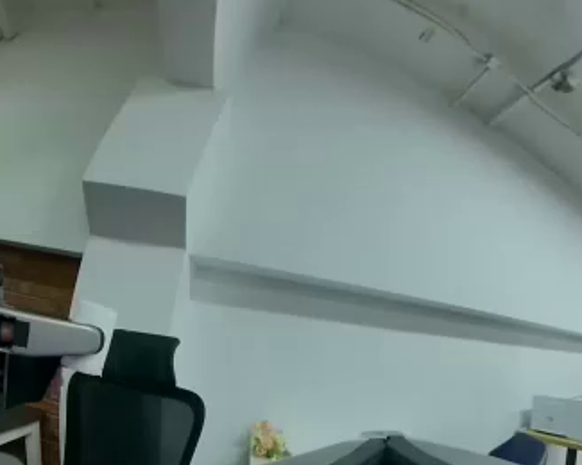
If I'm looking through this camera, how far away is the surface at (136, 338)?
Estimated at 0.845 m.
What distance is the surface at (147, 181) from the camera at?
Roughly 0.970 m from the viewpoint.
Q: distance between the surface at (536, 160) and the surface at (547, 120)?
About 0.418 m, straight-line.
The surface at (547, 120) or the surface at (536, 160), which one's closer?
The surface at (547, 120) is the nearer one.
